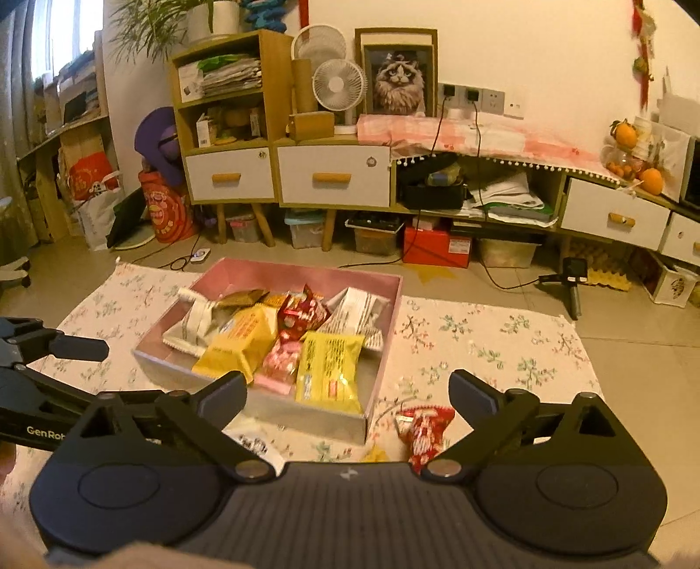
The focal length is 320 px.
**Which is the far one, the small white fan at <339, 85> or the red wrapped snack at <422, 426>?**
the small white fan

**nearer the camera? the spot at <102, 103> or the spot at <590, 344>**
the spot at <590, 344>

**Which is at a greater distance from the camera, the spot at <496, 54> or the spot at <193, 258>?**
the spot at <193, 258>

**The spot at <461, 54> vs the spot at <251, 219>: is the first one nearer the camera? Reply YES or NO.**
YES

